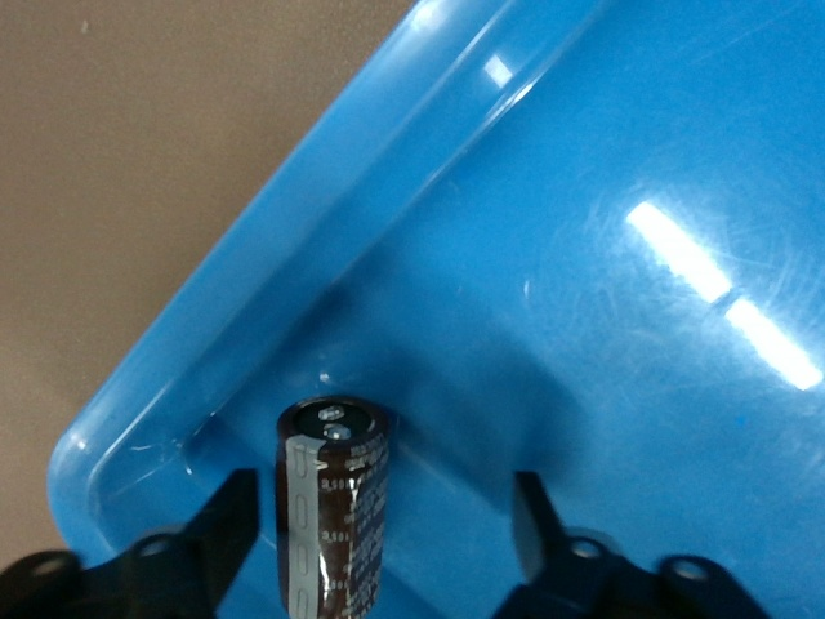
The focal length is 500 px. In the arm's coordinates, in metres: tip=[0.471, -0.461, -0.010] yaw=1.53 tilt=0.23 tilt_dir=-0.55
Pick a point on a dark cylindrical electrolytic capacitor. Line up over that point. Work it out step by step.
Dark cylindrical electrolytic capacitor: at (330, 467)
Where the gripper would land: (385, 504)
Error right in the picture ≈ -0.006 m
Error up in the picture ≈ 0.035 m
Picture right, in the arm's axes = (cos(yaw), sin(yaw)) = (cos(1.53), sin(1.53)) = (0.041, 0.999)
Picture up, in the arm's axes = (-sin(yaw), cos(yaw)) = (-0.999, 0.041)
Move = error right × picture right + error up × picture up = -0.006 × (0.041, 0.999) + 0.035 × (-0.999, 0.041) = (-0.035, -0.005) m
Target = tip + move = (0.471, -0.461) + (-0.035, -0.005) = (0.436, -0.466) m
Length of the move = √((-0.035)² + (-0.005)²) = 0.035 m
Already lined up (within 0.02 m)? 0.035 ≥ 0.02, so no
